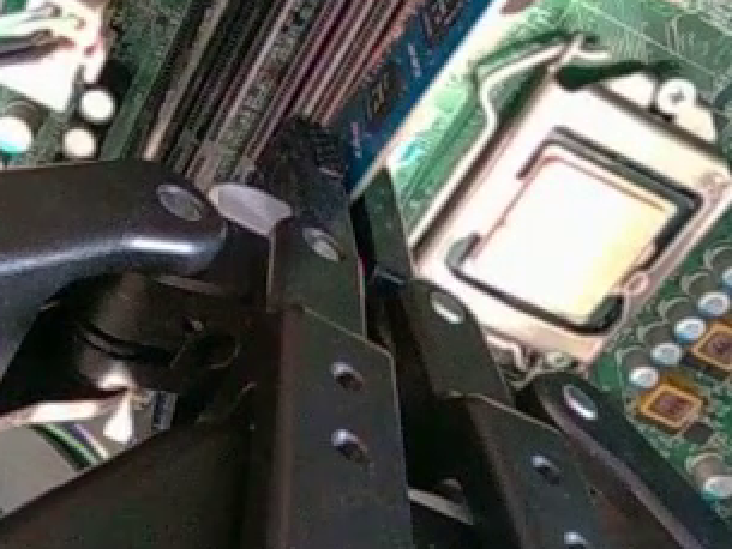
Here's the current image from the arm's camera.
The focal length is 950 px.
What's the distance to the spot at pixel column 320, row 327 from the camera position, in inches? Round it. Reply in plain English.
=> Seen from the camera, the spot at pixel column 320, row 327 lies at a depth of 4 in.
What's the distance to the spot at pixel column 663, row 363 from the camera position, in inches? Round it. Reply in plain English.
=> Seen from the camera, the spot at pixel column 663, row 363 lies at a depth of 8 in.
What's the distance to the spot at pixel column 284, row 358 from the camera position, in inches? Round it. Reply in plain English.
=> Seen from the camera, the spot at pixel column 284, row 358 lies at a depth of 4 in.
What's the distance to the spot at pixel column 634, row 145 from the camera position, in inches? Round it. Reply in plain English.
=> Seen from the camera, the spot at pixel column 634, row 145 lies at a depth of 7 in.
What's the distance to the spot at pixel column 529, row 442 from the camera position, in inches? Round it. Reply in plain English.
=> Seen from the camera, the spot at pixel column 529, row 442 lies at a depth of 4 in.
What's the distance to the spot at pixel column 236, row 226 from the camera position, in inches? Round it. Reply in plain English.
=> Seen from the camera, the spot at pixel column 236, row 226 lies at a depth of 5 in.
